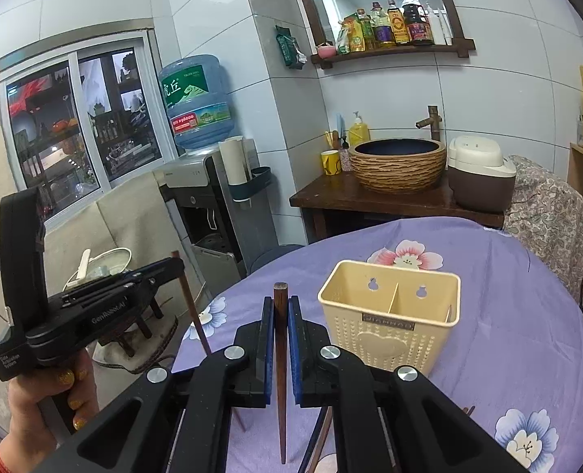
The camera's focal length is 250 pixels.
(1) i need the depth for the spot at <447, 77>
[centimetres] Number only.
Solution: 75.2
(2) Quick sanity check: the spot at <188, 238> more than 200 centimetres out from the camera?
Solution: no
(3) What's the camera's distance to the spot at <229, 52>? [centimetres] Number only.
Solution: 81.4
